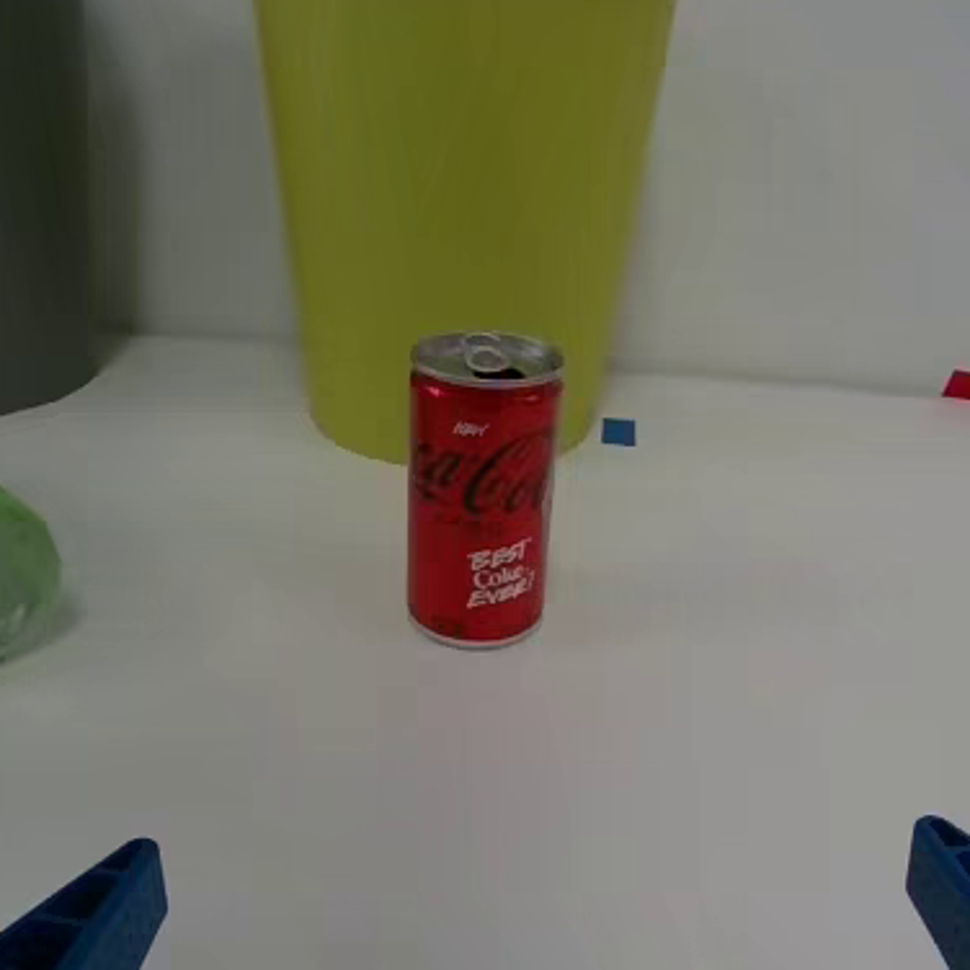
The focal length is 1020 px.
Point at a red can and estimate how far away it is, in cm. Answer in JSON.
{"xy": [483, 426], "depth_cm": 32.6}
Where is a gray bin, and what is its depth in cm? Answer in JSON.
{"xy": [6, 205], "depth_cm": 49.0}
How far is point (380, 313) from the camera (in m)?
0.467
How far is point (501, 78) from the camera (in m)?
0.405
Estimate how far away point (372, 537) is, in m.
0.441
